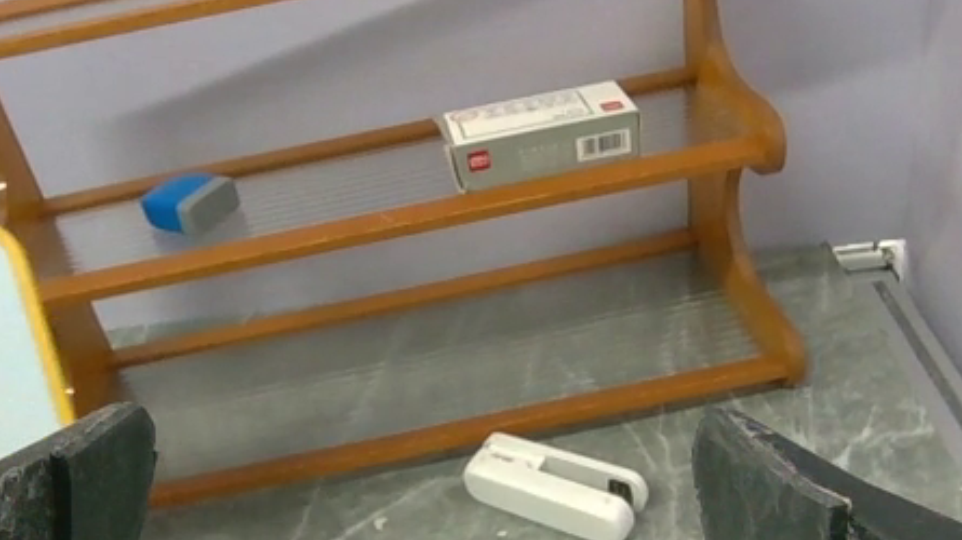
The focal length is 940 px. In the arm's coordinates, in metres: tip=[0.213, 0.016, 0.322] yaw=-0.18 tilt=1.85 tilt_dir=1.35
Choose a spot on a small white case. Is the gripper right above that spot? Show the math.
Small white case: at (552, 487)
Spot straight below the gripper: below the image
Offset right in the image ~ 0.017 m
Offset up in the image ~ 0.276 m
Image right, in the arm's axes = (cos(yaw), sin(yaw)) = (cos(-0.18), sin(-0.18)) = (0.984, -0.179)
Image up, in the arm's axes = (-sin(yaw), cos(yaw)) = (0.179, 0.984)
Move = offset right * image right + offset up * image up = 0.017 * (0.984, -0.179) + 0.276 * (0.179, 0.984) = (0.066, 0.269) m
Goal = tip + move = (0.213, 0.016) + (0.066, 0.269) = (0.279, 0.285) m
Length of the move = sqrt(0.066**2 + 0.269**2) = 0.277 m
Lined up (within 0.02 m)? 0.277 >= 0.02, so no
